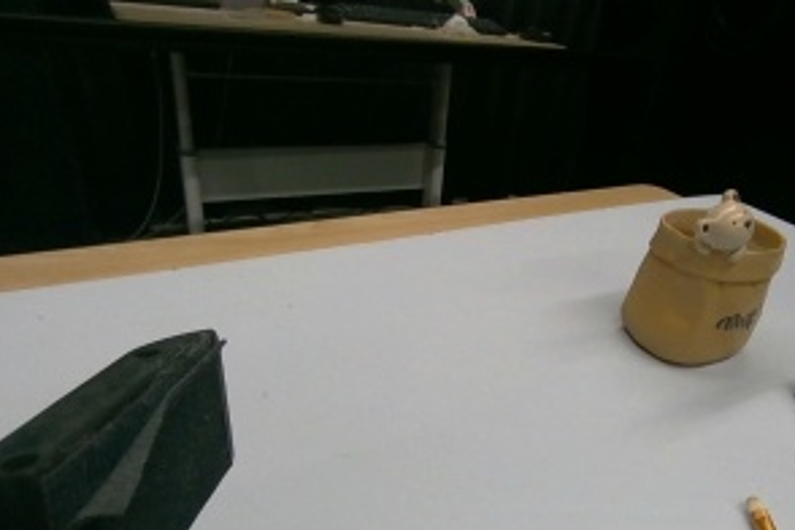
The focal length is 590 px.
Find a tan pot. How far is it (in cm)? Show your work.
Pixel: (693, 301)
Edge pixels: (645, 261), (761, 313)
Size in pixels = √((761 - 645)² + (313 - 261)²) = 127 px
Actual size ≈ 7.6 cm
Depth = focal length · actual size / size in pixels = 590 · 7.6 / 127 = 35.3 cm
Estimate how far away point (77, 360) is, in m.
0.30
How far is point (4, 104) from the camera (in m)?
1.24
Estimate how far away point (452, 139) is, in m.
2.08
